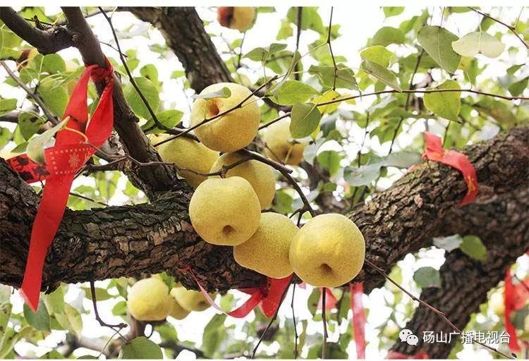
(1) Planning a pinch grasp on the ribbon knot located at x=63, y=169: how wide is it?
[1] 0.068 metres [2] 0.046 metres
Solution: [1] 0.068 metres
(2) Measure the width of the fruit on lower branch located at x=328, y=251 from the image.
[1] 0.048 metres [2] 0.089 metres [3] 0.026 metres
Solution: [2] 0.089 metres
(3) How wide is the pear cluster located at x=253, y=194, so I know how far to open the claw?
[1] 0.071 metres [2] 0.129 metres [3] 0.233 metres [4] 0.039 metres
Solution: [3] 0.233 metres
